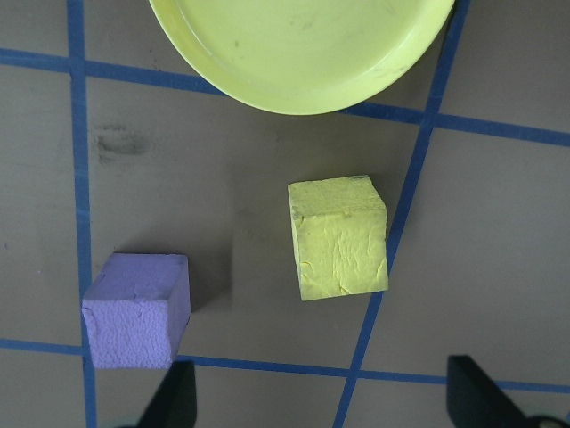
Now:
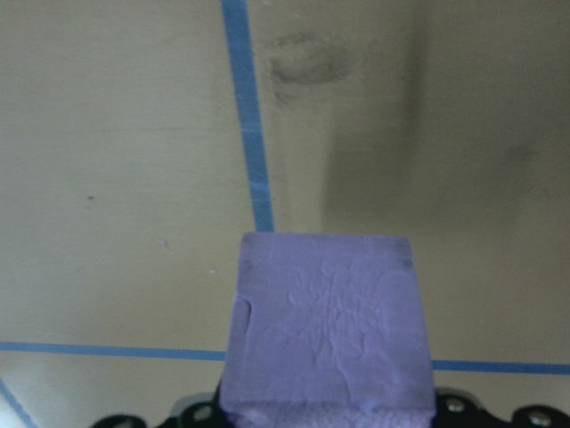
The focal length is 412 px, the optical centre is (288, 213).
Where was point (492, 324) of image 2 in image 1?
[238, 328]
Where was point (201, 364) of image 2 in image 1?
[18, 354]
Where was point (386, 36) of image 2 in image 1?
[166, 136]
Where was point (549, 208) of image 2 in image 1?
[262, 249]
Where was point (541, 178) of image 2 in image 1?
[256, 230]
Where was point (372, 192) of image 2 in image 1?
[158, 225]
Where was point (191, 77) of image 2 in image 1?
[45, 136]
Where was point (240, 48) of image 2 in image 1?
[80, 126]
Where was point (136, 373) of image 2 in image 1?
out of view
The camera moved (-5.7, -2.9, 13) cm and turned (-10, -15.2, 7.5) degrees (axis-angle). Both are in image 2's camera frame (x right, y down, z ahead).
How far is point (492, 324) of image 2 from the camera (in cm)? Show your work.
Same point in image 1: (238, 328)
Lens distortion: small
With the camera's turn undone = (238, 328) rotated by (10, 15.2, -7.5) degrees = (358, 252)
Shift in x = 358 − 492 = -134 px
Pixels from centre = 358 − 288 = 70 px
Depth = (focal length × move right − pixels from centre × move ahead) ÷ shift = (412 × (-5.7) − 70 × 13) ÷ (-134) = (-2348.4 − 910) ÷ (-134) = -3258.4 ÷ (-134) = 24.3 cm
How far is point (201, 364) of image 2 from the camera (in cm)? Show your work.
Same point in image 1: (18, 354)
Lens distortion: small
With the camera's turn undone = (18, 354) rotated by (10, 15.2, -7.5) degrees = (174, 288)
Shift in y = 288 − 364 = -76 px
Pixels from centre = 288 − 213 = 75 px
Depth = (focal length × move down − pixels from centre × move ahead) ÷ shift = (412 × (-2.9) − 75 × 13) ÷ (-76) = (-1194.8 − 975) ÷ (-76) = -2169.8 ÷ (-76) = 28.6 cm
